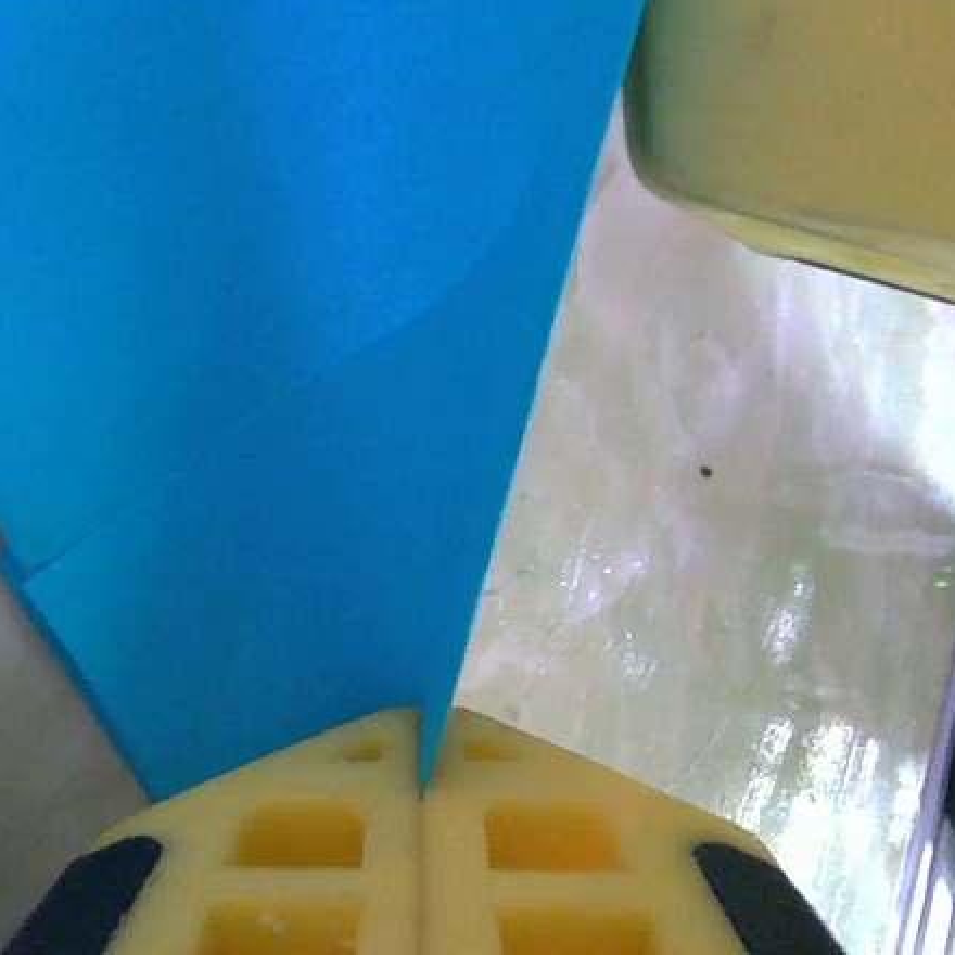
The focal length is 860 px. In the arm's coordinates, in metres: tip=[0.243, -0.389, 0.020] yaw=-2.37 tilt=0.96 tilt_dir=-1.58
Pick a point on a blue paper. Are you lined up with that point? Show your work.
Blue paper: pixel (198, 205)
Spot straight below the gripper: (376, 690)
Gap right in the picture ≈ -0.032 m
Gap up in the picture ≈ 0.048 m
Picture right, in the arm's axes = (cos(yaw), sin(yaw)) = (cos(-2.37), sin(-2.37)) = (-0.717, -0.697)
Picture up, in the arm's axes = (-sin(yaw), cos(yaw)) = (0.697, -0.717)
Move = gap right × picture right + gap up × picture up = -0.032 × (-0.717, -0.697) + 0.048 × (0.697, -0.717) = (0.056, -0.012) m
Goal = tip + move = (0.243, -0.389) + (0.056, -0.012) = (0.299, -0.401) m
Distance to move = √(0.056² + (-0.012)²) = 0.057 m
Lined up (within 0.02 m)? 0.057 ≥ 0.02, so no
